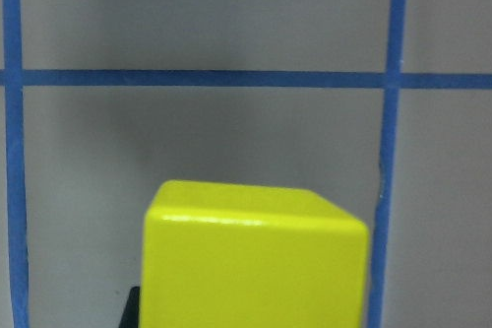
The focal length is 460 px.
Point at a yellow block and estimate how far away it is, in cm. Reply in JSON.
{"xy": [254, 274], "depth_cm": 11.8}
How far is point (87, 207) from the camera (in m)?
0.30
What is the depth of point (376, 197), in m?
0.31
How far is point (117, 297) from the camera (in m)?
0.31
